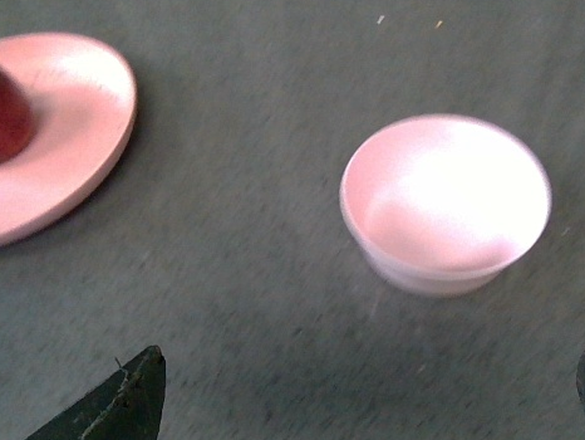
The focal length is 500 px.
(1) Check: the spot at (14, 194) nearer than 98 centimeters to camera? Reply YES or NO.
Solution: YES
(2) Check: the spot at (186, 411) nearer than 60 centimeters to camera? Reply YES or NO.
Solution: YES
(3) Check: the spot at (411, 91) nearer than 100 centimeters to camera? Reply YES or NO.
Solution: YES
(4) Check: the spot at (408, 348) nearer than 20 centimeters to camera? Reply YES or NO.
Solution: NO
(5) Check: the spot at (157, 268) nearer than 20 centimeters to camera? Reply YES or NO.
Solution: NO
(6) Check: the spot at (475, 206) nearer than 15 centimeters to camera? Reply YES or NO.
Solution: NO
